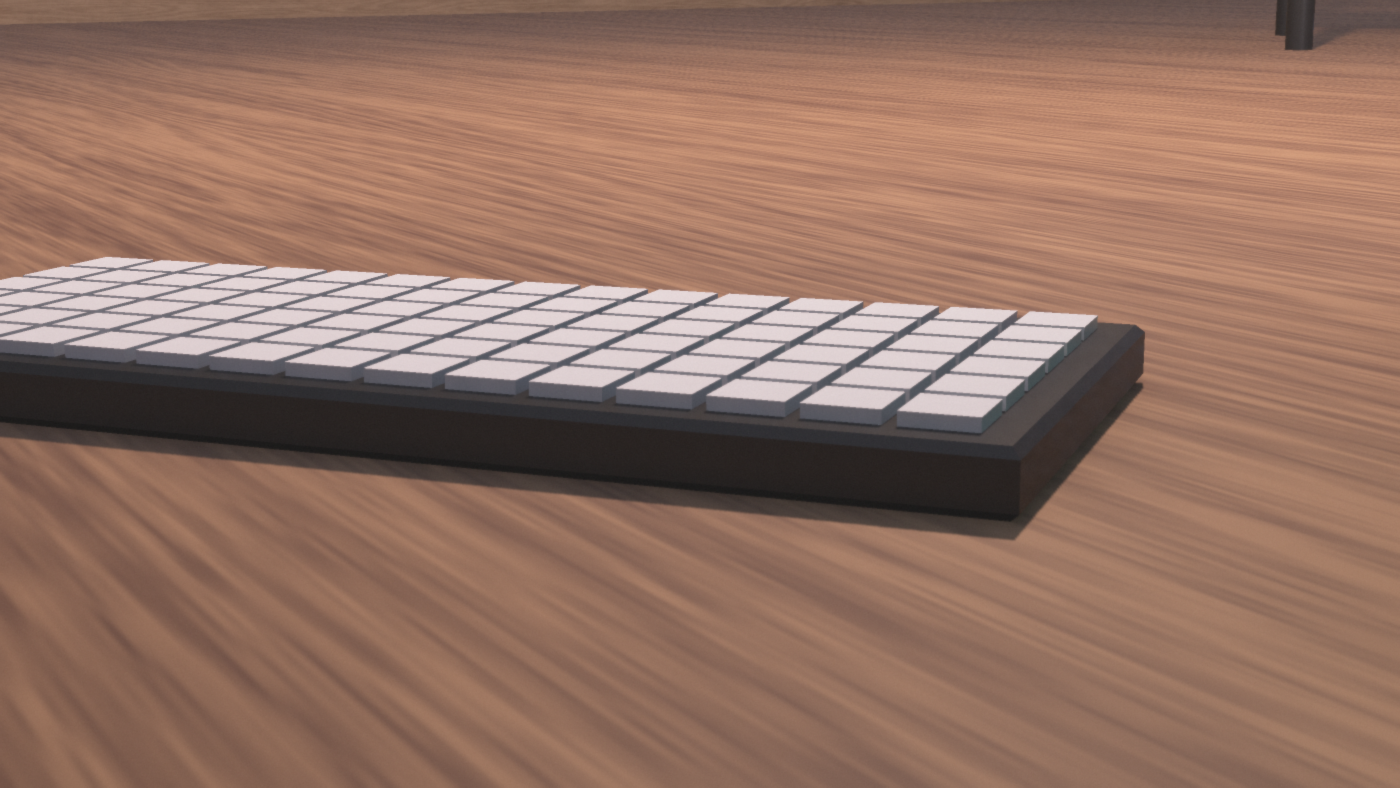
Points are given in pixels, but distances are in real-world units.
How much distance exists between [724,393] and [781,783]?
0.146 metres

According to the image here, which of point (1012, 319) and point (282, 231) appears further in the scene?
point (282, 231)

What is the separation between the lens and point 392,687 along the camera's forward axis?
0.276 metres

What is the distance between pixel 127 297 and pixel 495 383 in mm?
145

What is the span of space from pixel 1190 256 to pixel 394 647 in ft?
1.423

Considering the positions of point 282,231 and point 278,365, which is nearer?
point 278,365

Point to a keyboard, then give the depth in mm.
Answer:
(571, 379), 395 mm

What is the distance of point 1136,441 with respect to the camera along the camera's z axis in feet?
1.351

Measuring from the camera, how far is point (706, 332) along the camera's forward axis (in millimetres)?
443

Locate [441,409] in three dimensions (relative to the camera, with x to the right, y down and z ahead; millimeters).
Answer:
(-51, 3, 391)

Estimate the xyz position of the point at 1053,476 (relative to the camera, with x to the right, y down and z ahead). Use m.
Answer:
(0.069, 0.016, 0.385)

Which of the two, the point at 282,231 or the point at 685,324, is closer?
the point at 685,324

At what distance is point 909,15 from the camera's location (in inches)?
131.76

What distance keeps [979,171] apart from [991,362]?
533mm

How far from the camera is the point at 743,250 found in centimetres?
68.4

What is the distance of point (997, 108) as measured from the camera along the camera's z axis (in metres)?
1.307

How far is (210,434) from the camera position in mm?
414

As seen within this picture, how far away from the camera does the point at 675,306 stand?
47.7 cm
